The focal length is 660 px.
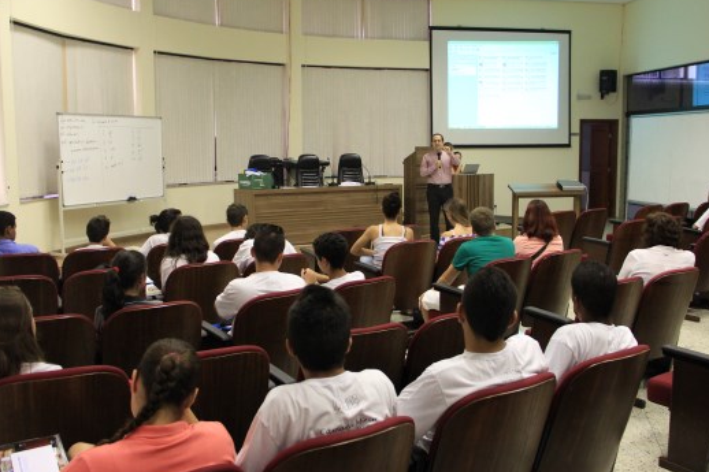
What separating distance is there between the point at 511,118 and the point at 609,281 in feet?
30.4

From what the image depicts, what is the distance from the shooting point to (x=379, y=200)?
8.98 meters

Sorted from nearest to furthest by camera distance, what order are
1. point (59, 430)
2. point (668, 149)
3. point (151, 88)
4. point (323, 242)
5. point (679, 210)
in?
point (59, 430), point (323, 242), point (679, 210), point (151, 88), point (668, 149)

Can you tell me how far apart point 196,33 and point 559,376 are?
27.1 feet

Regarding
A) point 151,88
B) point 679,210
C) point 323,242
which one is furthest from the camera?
point 151,88

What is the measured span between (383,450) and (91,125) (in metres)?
7.06

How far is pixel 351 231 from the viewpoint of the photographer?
217 inches

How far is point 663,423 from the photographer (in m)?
3.23

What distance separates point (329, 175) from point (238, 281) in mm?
7700

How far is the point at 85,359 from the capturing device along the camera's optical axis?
261cm

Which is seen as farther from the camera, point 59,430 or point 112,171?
point 112,171

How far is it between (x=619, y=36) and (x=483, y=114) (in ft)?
9.96

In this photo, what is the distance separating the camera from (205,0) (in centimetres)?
945

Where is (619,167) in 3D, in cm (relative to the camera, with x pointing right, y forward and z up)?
(483, 1191, 125)

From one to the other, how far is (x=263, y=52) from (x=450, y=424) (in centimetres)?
914

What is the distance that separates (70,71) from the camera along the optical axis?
7761mm

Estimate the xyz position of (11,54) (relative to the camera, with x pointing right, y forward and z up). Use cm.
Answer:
(-347, 665, 184)

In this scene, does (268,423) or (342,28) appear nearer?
(268,423)

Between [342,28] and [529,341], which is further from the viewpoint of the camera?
[342,28]

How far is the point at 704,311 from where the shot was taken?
5344 mm

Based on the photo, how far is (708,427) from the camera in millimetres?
2595

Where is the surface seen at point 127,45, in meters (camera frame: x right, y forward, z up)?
(-2.89, 8.37, 2.43)

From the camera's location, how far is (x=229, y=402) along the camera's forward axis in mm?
2150
